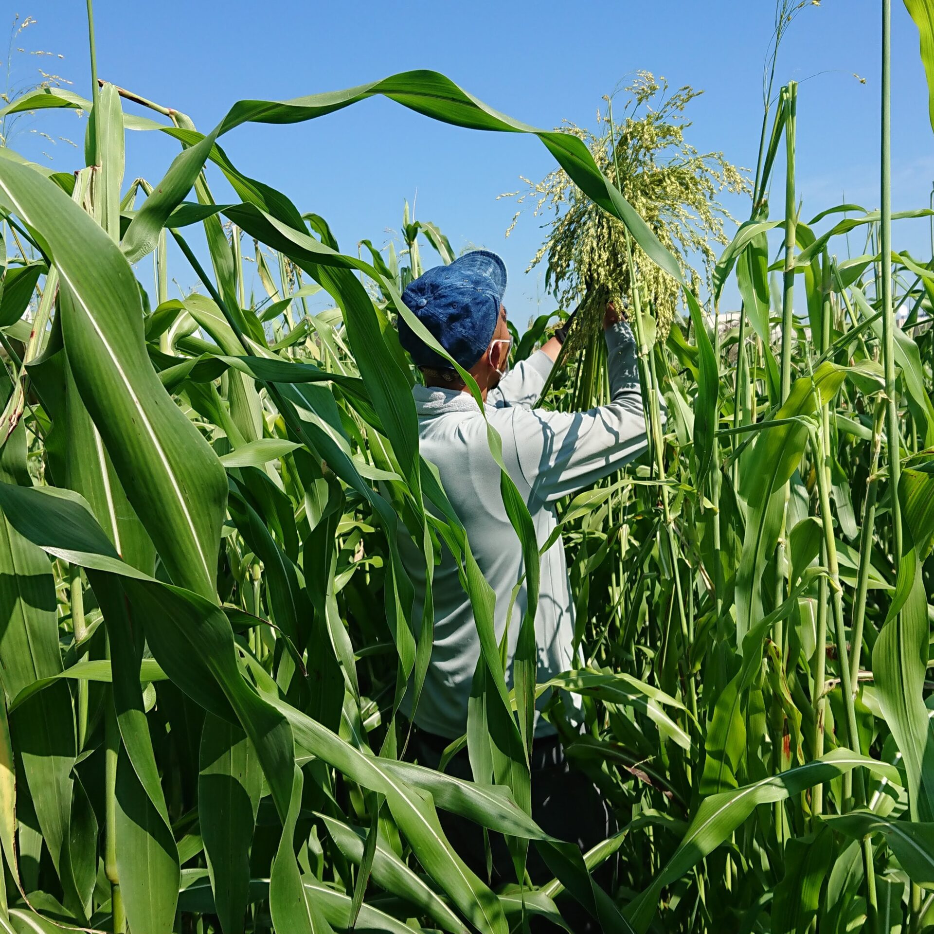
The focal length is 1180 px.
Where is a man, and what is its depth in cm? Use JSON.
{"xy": [488, 526], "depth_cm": 203.1}
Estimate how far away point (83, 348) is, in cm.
112.9
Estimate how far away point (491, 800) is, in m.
1.367
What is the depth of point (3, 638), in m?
1.255
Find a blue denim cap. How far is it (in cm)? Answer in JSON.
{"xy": [456, 308], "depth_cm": 205.5}
